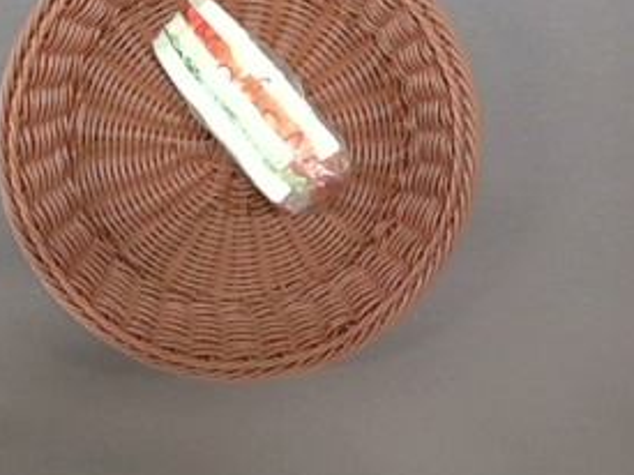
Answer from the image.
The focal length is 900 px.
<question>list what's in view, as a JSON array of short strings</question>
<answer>["brown wicker basket", "wrapped sandwich", "grey surface"]</answer>
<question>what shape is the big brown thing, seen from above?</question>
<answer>Round, partly cut off by the frame</answer>
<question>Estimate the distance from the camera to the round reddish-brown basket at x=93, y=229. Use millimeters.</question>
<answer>593 mm</answer>
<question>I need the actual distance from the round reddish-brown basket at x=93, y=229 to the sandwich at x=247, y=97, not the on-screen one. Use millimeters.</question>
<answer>160 mm</answer>
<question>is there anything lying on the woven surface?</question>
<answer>Yes, a wrapped item with white, red and green layers is lying on it.</answer>
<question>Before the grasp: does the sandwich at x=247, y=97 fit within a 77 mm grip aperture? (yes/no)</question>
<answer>yes</answer>
